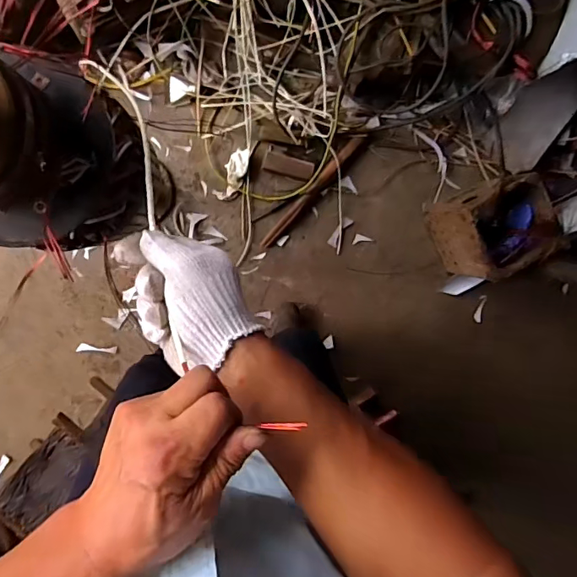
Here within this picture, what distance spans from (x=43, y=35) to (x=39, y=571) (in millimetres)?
1124

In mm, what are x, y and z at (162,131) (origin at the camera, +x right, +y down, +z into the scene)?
(-329, -409, 1201)

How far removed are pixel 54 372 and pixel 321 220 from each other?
823mm

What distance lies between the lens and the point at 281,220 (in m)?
1.28

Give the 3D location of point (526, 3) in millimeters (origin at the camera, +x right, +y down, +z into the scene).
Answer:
(501, -609, 1061)

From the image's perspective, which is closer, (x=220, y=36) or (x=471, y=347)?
(x=220, y=36)

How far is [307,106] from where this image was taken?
47.73 inches

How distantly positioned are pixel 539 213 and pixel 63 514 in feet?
3.79

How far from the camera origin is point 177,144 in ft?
3.97

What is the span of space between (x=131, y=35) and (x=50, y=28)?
0.18 meters

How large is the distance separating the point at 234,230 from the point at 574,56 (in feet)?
2.71

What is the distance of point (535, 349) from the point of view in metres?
1.34

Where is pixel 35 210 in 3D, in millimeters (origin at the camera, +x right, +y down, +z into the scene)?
(-270, -83, 484)

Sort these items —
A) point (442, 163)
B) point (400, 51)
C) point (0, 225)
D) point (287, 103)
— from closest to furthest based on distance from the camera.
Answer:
point (0, 225) → point (400, 51) → point (287, 103) → point (442, 163)

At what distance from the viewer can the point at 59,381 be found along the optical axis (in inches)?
48.93

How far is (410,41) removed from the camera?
109.8cm

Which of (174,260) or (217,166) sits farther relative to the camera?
(217,166)

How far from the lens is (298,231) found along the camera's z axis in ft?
4.24

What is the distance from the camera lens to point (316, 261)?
1318mm

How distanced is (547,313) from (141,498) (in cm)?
124.1

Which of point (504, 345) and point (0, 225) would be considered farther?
point (504, 345)

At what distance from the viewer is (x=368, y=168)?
1.33 meters

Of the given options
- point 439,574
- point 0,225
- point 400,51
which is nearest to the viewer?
point 439,574
